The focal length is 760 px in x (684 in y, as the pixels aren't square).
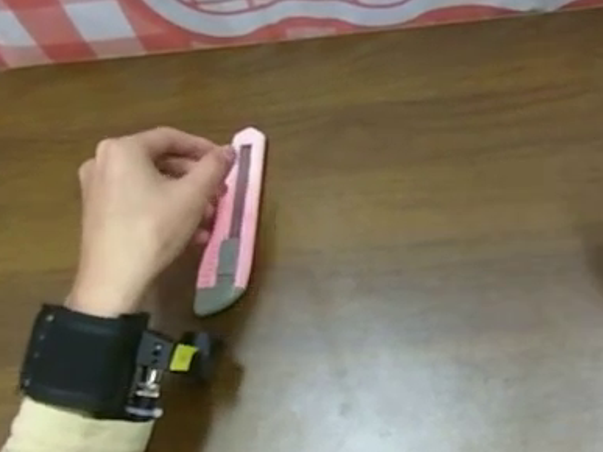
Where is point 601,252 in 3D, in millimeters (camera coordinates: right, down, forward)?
(195, 19, 469)

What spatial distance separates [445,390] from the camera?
0.451 metres

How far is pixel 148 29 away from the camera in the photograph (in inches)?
24.56

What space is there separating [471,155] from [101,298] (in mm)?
274

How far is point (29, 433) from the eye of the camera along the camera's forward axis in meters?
0.393

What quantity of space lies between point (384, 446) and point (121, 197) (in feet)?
0.723

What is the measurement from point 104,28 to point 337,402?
36.9cm

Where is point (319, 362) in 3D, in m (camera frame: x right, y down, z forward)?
(0.012, 0.097, 0.483)

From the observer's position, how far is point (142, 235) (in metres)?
0.422

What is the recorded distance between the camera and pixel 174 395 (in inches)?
19.52

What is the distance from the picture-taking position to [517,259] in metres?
0.483

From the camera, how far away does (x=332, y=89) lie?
0.595 metres

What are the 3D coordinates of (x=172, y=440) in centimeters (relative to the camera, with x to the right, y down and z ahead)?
(-8.0, 14.9, 48.1)

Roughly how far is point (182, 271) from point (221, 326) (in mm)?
49

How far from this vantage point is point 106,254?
16.33 inches

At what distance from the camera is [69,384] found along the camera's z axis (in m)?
0.393
